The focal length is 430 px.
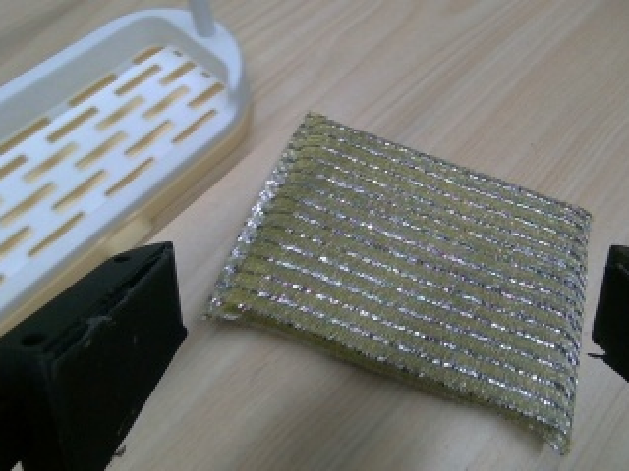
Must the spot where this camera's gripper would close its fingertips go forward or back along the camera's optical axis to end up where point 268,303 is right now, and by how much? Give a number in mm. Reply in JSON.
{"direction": "forward", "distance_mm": 38}

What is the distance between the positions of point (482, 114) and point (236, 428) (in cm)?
16.9

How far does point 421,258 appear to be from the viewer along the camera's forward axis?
16.7 cm

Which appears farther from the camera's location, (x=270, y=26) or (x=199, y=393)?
(x=270, y=26)

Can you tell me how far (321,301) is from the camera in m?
0.15

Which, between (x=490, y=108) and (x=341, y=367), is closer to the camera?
(x=341, y=367)

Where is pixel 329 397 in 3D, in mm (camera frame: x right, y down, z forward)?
(5, 56, 148)

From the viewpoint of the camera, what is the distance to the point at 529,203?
17.7cm

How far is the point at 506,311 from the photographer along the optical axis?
6.23 inches

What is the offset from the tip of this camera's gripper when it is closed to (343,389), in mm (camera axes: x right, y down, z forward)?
(-8, 47, 37)

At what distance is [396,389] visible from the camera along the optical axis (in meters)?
0.15

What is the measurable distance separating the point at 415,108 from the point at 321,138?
4.8 centimetres

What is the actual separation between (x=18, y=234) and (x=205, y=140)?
74 mm

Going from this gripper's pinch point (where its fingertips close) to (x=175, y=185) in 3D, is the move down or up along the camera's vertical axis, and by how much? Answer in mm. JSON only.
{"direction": "up", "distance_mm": 27}

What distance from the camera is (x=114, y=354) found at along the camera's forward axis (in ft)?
0.23

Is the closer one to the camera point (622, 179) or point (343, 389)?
point (343, 389)

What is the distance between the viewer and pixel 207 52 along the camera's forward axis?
0.585ft

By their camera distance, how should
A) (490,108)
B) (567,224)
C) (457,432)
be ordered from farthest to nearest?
(490,108)
(567,224)
(457,432)

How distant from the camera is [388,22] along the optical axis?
8.50 inches

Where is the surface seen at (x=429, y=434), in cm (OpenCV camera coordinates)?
(4.0, 6.9, 14.3)

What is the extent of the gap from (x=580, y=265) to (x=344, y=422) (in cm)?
11.3

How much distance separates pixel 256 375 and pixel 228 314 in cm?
2.4

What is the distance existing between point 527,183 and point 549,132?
3.2 centimetres

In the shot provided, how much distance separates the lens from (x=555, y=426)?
13.7cm

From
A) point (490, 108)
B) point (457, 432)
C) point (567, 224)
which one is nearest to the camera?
point (457, 432)

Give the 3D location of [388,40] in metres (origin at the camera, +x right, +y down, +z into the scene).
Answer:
(0.037, -0.098, 0.211)

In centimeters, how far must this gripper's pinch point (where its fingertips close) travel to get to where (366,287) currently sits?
4.9
